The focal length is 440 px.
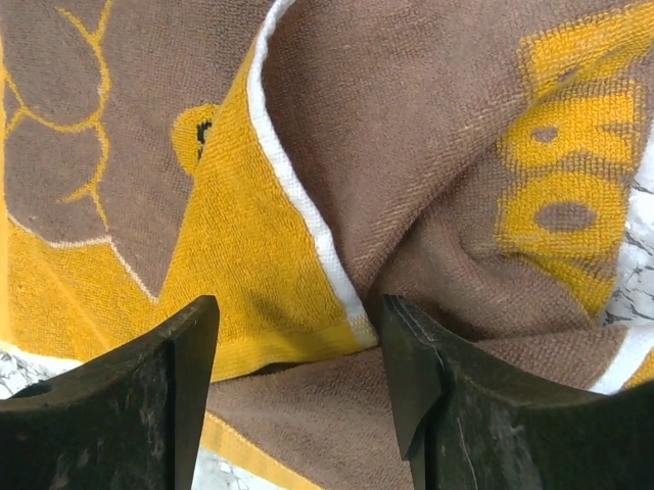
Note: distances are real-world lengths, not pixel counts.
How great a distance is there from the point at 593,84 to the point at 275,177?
0.319 feet

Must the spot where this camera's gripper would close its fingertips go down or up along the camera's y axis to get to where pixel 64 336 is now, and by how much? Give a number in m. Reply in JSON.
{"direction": "down", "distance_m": 0.027}

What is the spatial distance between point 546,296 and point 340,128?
8.6 cm

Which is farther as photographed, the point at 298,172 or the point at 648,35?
the point at 298,172

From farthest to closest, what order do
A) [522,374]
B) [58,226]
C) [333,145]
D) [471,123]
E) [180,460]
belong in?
[58,226]
[333,145]
[471,123]
[180,460]
[522,374]

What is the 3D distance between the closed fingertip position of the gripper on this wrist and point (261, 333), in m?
0.031

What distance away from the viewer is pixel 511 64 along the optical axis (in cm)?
12.0

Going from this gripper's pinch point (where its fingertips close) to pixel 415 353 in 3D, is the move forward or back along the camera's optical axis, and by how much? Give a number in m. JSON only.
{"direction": "back", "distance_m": 0.049}

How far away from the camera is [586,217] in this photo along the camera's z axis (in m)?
0.132

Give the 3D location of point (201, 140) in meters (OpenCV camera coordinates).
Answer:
(-0.050, -0.042, 0.175)

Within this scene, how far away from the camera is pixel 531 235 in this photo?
0.453ft

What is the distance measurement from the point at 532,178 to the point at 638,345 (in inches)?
2.36

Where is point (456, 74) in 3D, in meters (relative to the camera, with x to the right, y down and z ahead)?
(0.038, -0.050, 0.130)

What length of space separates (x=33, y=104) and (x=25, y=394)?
0.175m

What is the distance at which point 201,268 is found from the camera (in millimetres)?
175

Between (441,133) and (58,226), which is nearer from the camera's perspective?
(441,133)

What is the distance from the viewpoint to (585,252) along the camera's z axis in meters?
0.134

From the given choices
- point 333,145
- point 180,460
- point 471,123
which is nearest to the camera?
point 180,460

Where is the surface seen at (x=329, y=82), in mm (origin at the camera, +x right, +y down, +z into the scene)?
(1, -56, 152)

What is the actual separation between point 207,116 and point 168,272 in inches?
2.72

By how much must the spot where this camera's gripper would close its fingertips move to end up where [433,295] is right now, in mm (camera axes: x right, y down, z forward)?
(45, -2, 2)

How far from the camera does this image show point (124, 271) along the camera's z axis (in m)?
0.202

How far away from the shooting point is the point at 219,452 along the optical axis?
0.203 metres

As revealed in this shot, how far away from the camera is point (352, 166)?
151mm

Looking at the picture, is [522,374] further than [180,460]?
No

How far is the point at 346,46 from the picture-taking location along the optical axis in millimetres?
147

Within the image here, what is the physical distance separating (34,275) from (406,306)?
0.636 ft
